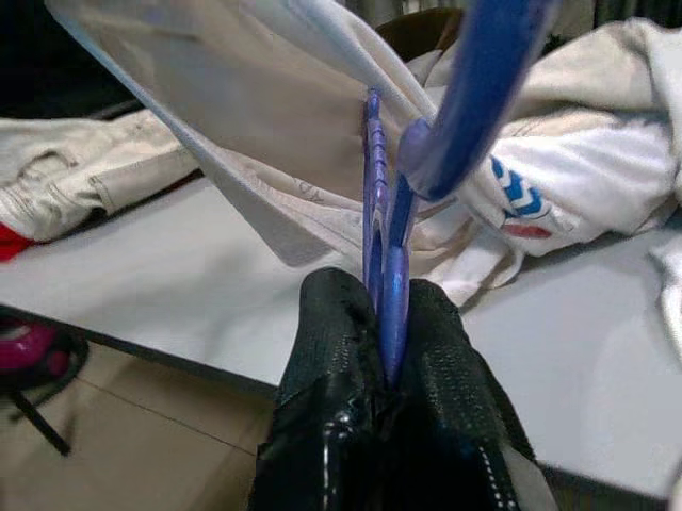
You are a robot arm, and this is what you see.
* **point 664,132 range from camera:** 270 millimeters.
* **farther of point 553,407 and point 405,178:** Point 553,407.
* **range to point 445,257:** 283 millimeters.
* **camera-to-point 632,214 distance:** 271 millimeters.
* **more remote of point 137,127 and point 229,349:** Point 137,127.
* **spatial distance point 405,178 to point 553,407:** 177 millimeters.
